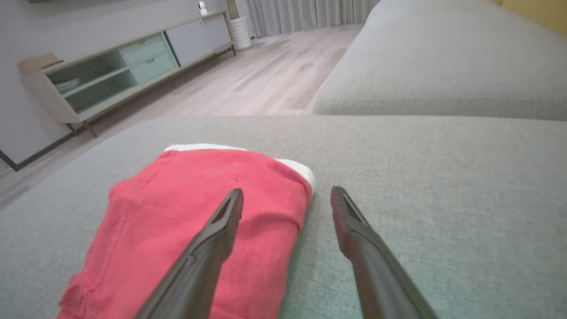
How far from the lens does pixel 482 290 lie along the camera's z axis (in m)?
0.115

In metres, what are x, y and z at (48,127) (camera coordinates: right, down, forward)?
(-1.790, -0.382, 1.579)

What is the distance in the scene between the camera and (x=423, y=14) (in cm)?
73.9

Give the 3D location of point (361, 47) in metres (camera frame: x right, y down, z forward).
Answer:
(0.228, -0.382, 0.635)

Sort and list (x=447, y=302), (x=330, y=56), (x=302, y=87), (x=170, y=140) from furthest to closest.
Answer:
1. (x=330, y=56)
2. (x=302, y=87)
3. (x=170, y=140)
4. (x=447, y=302)

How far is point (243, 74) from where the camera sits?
6.647 feet

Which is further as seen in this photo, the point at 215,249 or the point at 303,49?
the point at 303,49

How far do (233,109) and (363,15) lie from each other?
2.566m

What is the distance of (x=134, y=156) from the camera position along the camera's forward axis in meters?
0.344

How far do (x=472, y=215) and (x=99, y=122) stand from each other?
8.061 feet

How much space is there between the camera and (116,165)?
334 millimetres

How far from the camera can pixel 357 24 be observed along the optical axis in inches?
110.15

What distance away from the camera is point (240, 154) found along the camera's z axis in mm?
173

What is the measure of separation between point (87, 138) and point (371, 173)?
213.7 centimetres

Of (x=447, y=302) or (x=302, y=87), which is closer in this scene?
(x=447, y=302)

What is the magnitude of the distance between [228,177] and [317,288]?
94mm

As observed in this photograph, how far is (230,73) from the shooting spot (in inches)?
84.56

